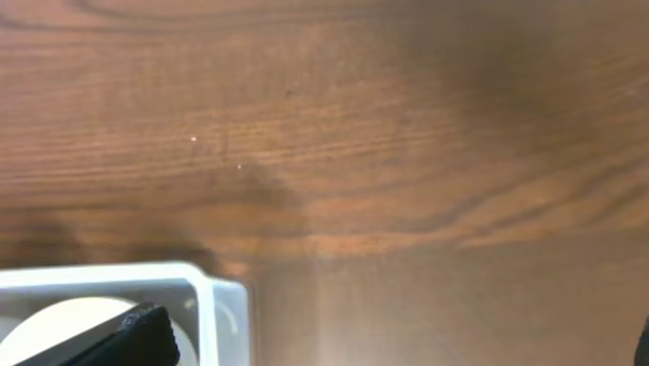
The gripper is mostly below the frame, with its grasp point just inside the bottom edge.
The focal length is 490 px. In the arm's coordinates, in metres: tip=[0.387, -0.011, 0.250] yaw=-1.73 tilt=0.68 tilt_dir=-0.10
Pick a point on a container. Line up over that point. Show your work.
Container: pixel (205, 301)
Spot straight below the gripper: (416, 313)
Gap right in the image ≈ -0.112 m
Gap up in the image ≈ 0.008 m
Image right, in the arm's axes = (cos(yaw), sin(yaw)) = (cos(-1.73), sin(-1.73)) = (-0.159, -0.987)
Image up, in the arm's axes = (-sin(yaw), cos(yaw)) = (0.987, -0.159)
Move = gap right · image right + gap up · image up = -0.112 · (-0.159, -0.987) + 0.008 · (0.987, -0.159) = (0.026, 0.109) m
Goal = tip + move = (0.387, -0.011) + (0.026, 0.109) = (0.413, 0.098) m
Distance to move = √(0.026² + 0.109²) = 0.112 m
Lined up to begin with (within 0.02 m)? 0.112 ≥ 0.02, so no
